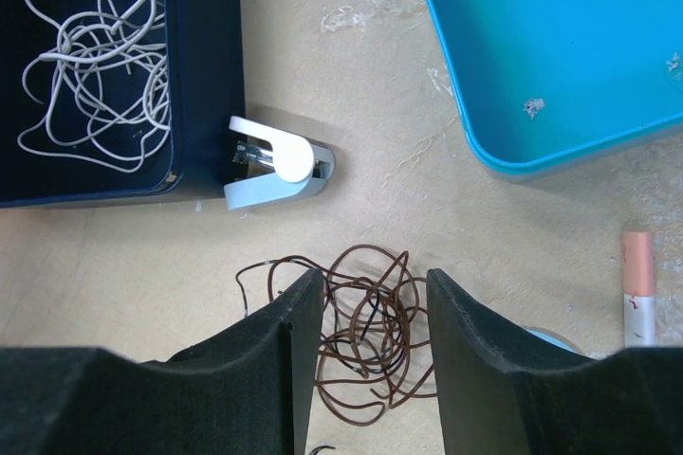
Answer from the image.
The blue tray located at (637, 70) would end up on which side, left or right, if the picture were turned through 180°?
Left

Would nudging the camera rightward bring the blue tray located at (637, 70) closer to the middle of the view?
Yes

